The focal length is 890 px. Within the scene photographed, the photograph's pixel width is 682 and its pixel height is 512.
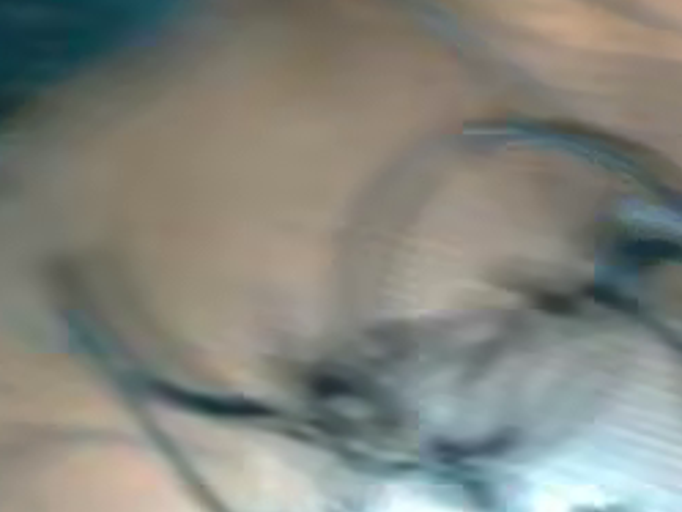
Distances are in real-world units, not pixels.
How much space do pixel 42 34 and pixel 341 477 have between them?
193 millimetres

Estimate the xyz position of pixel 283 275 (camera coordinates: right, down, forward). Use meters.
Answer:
(-0.022, 0.008, 0.347)

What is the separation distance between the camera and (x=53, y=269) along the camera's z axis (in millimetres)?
395

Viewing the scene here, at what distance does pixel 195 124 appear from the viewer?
1.221 ft

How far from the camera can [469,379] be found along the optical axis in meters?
0.311

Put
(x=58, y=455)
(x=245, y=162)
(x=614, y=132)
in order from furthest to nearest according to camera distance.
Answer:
(x=58, y=455)
(x=245, y=162)
(x=614, y=132)

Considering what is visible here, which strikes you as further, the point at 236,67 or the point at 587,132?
the point at 236,67

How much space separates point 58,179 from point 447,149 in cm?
17.9

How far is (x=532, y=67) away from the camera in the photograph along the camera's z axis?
31.3cm

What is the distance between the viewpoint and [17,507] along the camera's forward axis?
1.278 ft

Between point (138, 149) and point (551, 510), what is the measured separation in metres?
0.222

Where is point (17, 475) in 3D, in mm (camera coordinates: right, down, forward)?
(-138, 94, 392)

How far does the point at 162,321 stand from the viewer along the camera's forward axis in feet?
1.207

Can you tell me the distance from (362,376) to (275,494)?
0.057 m

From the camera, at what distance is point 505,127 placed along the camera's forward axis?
1.034ft

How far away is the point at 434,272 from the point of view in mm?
321

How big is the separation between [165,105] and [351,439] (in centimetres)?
16.0

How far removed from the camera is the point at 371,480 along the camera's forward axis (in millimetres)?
322

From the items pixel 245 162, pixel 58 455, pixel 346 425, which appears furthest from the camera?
pixel 58 455

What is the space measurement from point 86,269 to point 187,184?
0.060 metres

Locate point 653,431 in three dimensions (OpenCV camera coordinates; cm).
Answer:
(10.2, 5.7, 28.2)

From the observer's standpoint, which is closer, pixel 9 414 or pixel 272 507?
pixel 272 507
